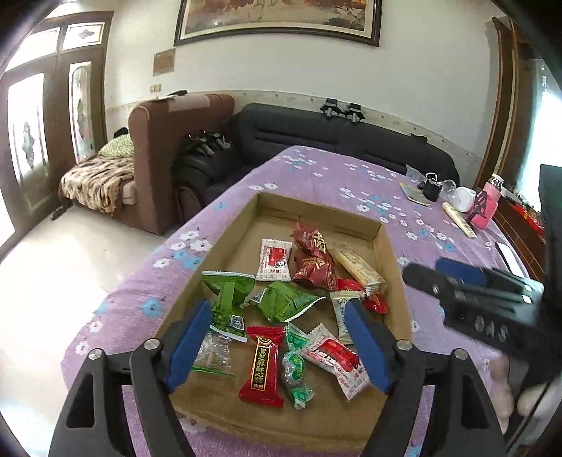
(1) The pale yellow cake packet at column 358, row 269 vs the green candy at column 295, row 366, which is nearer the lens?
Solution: The green candy
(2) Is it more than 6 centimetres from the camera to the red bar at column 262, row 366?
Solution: Yes
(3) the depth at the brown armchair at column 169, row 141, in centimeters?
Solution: 107.5 centimetres
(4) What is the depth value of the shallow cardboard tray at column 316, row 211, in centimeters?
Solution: 32.4 centimetres
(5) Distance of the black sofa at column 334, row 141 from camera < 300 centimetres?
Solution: Yes
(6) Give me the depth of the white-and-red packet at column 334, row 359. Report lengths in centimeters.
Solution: 15.2 centimetres
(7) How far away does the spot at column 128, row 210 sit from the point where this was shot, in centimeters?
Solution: 128.0 centimetres
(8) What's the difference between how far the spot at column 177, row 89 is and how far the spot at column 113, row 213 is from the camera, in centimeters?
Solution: 36.6 centimetres
